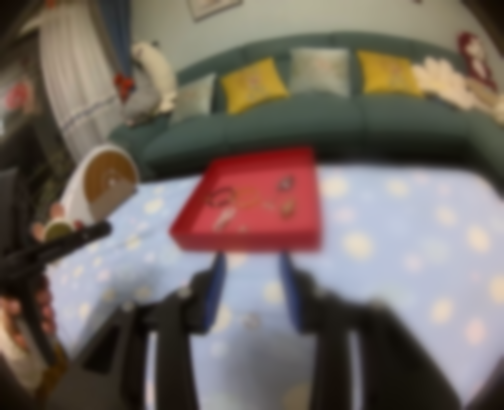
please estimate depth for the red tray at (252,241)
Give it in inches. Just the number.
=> 10.5
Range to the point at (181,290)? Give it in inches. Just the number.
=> 2.9
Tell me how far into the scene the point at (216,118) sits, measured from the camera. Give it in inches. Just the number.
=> 44.5
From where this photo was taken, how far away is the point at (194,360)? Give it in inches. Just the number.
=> 6.8
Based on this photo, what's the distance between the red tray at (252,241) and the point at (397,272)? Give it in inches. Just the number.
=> 8.2
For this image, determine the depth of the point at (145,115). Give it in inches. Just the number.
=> 47.4
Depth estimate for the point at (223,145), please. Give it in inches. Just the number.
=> 39.9
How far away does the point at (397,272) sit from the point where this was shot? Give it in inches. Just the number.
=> 7.4
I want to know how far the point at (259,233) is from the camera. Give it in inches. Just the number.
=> 10.0
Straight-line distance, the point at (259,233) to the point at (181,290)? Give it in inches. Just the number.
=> 7.3
